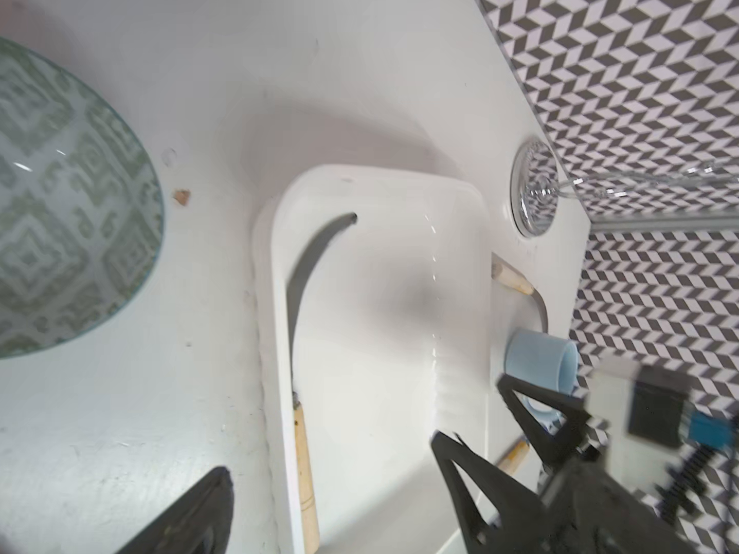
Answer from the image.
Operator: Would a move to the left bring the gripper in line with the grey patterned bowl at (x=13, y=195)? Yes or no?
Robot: yes
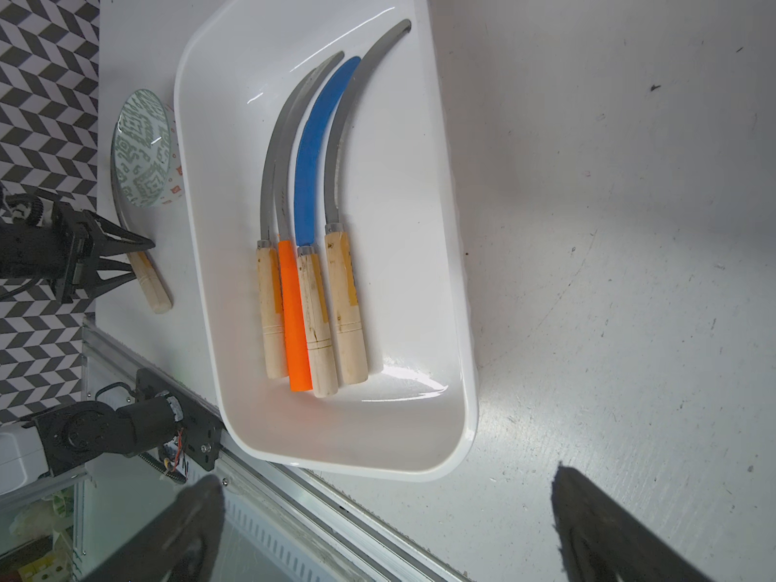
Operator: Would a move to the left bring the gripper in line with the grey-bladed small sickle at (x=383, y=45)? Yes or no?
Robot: no
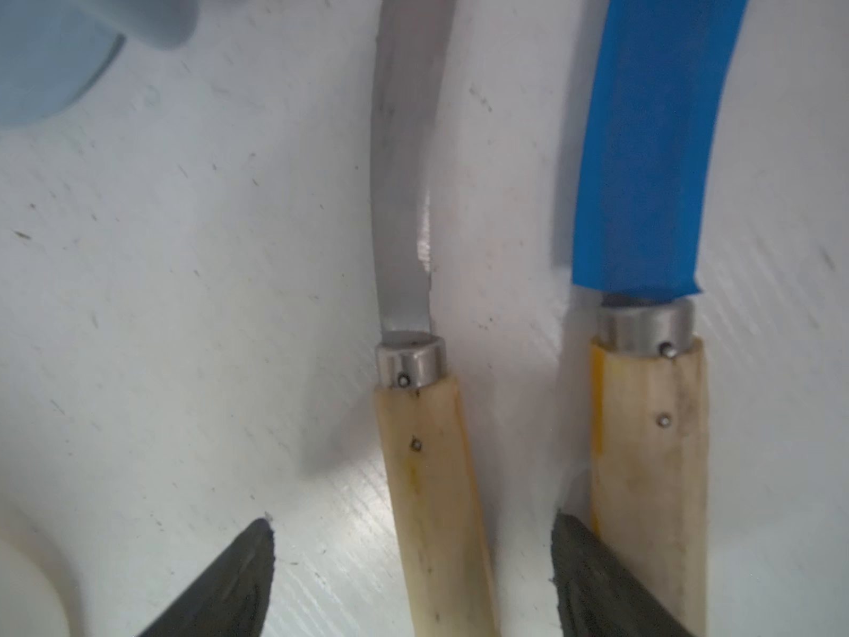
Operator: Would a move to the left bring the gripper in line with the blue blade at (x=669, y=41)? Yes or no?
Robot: no
